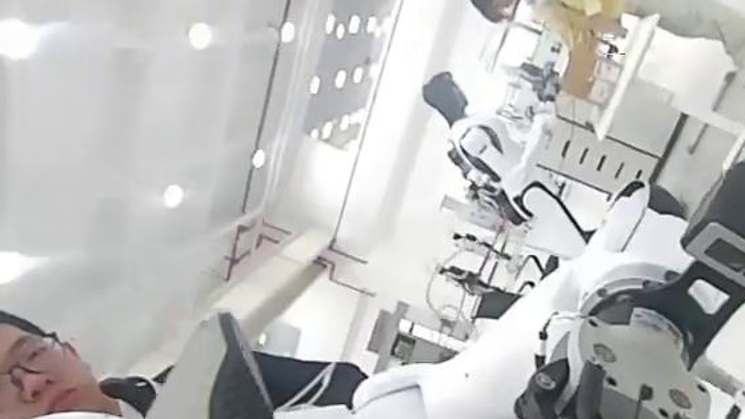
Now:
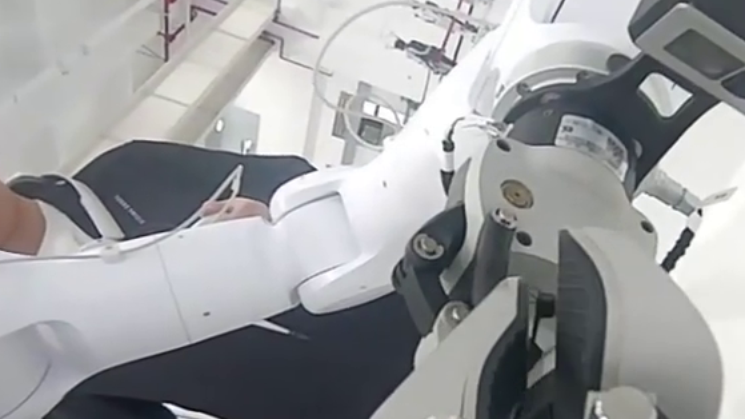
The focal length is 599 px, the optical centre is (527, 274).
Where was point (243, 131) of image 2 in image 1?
[284, 343]
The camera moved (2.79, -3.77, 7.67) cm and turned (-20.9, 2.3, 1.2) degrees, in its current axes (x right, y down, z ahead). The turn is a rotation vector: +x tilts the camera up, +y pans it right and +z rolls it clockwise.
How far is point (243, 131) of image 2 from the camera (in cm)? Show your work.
Match in image 1: (284, 343)
Lens distortion: small
Corrected for the turn = (284, 343) rotated by (20.9, -2.3, -1.2) degrees = (248, 126)
Parallax in x = 248 - 243 = 5 px, too small to triangulate
Depth by eye ≈ 611.6 cm
